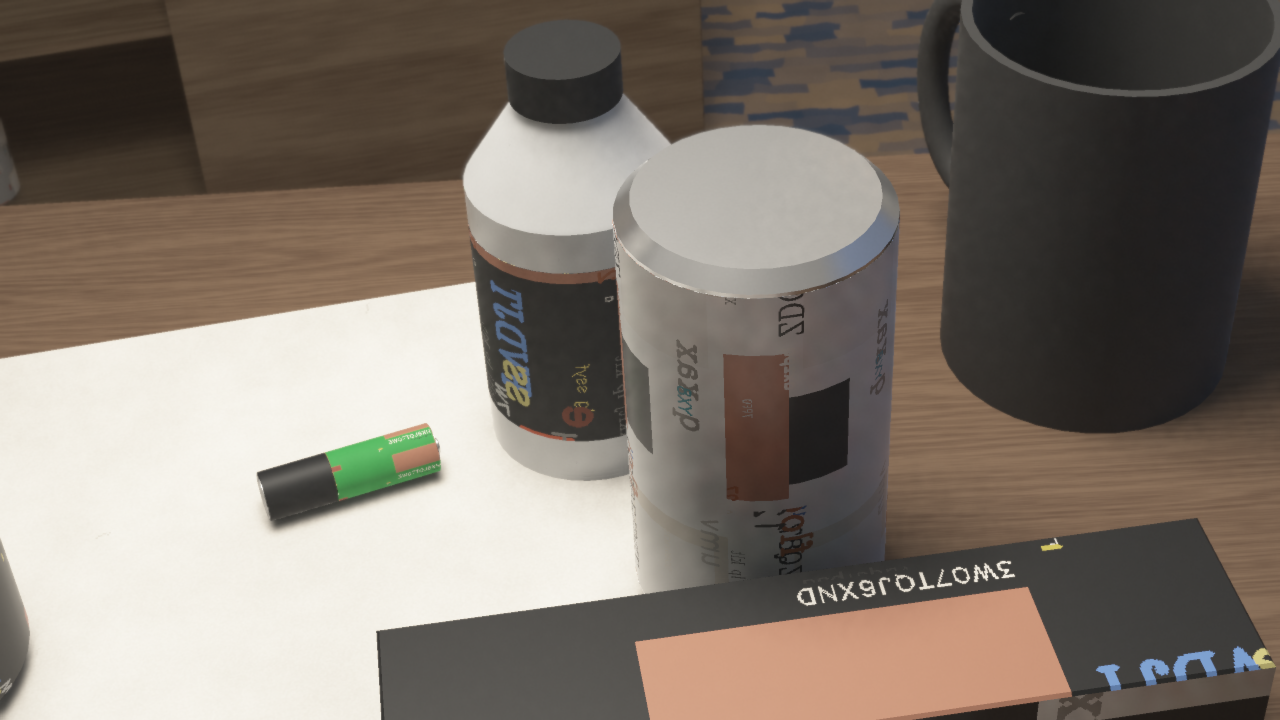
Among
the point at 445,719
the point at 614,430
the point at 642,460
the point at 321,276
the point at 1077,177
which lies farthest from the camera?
the point at 321,276

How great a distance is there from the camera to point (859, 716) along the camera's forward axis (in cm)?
43.9

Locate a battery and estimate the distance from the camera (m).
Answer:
(349,471), 0.552 m

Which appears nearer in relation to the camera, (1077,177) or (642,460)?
(642,460)

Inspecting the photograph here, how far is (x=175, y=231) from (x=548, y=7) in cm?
102.7

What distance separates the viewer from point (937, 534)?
54.1cm

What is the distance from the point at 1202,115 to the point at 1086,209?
0.126 feet

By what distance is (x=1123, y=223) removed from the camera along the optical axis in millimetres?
523

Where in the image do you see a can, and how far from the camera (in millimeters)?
(756, 355), 442 millimeters

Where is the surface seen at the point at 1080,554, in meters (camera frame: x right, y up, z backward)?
(0.105, -0.047, -0.475)

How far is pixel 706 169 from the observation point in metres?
0.463

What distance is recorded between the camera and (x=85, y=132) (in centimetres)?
189.1

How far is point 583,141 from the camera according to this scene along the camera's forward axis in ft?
1.659

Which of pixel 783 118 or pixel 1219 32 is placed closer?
pixel 1219 32

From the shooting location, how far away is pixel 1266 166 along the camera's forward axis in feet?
2.199

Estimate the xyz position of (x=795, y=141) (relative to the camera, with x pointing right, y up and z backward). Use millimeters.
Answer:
(37, 52, -470)

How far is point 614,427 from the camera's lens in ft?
1.806

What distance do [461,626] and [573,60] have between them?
14.5cm

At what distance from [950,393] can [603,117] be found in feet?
0.483
